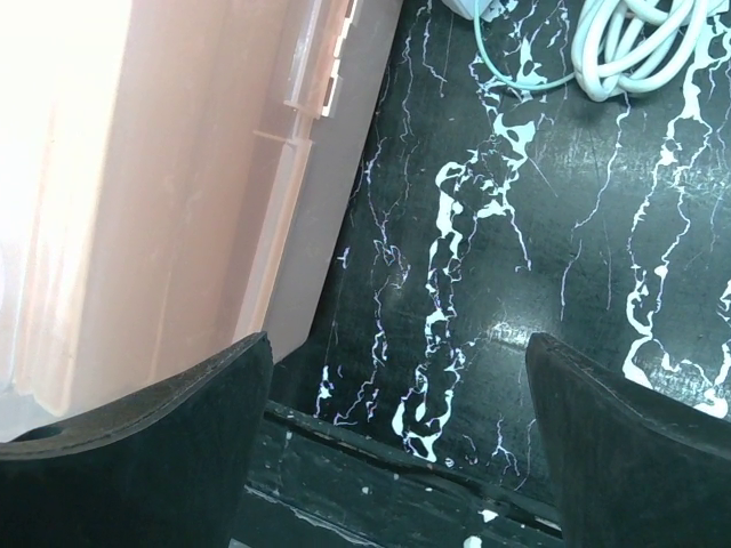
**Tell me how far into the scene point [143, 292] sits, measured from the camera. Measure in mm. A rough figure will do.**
I'd say 211 millimetres.

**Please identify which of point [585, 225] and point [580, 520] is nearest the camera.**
Point [580, 520] is in front.

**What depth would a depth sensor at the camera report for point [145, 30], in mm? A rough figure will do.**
That's 175 millimetres.

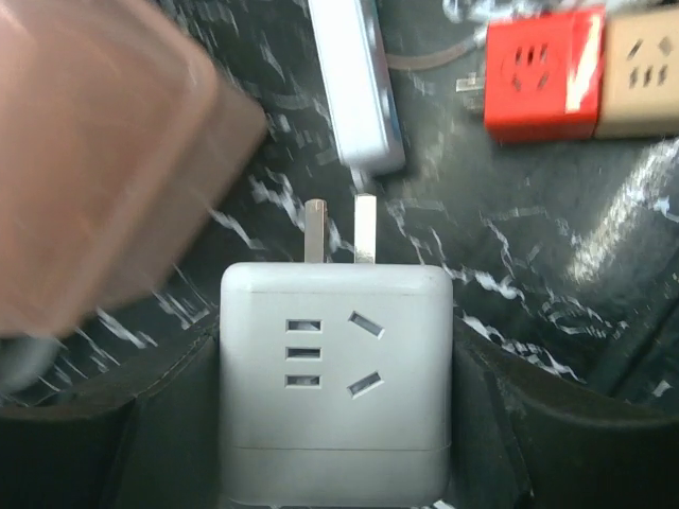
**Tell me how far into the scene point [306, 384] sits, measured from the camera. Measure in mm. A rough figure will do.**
I'd say 104 millimetres.

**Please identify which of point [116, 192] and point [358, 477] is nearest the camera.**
Point [358, 477] is in front.

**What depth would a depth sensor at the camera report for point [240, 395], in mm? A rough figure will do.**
That's 104 millimetres.

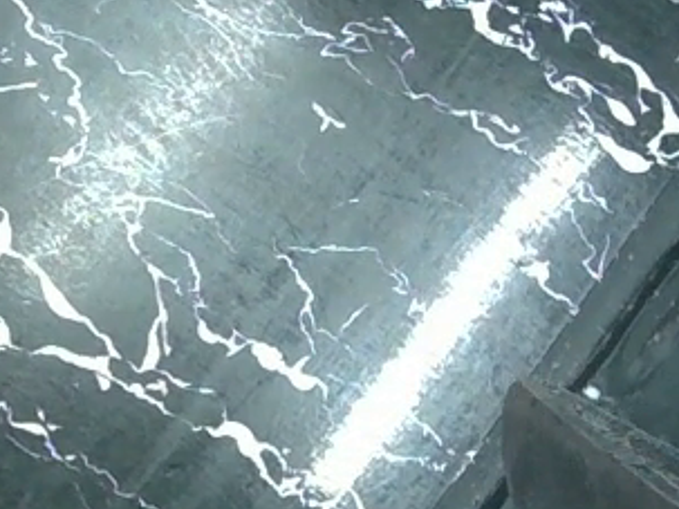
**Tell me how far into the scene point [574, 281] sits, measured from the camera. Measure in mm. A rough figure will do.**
I'd say 417 millimetres.

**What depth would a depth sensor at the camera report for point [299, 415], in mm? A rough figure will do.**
That's 388 millimetres.

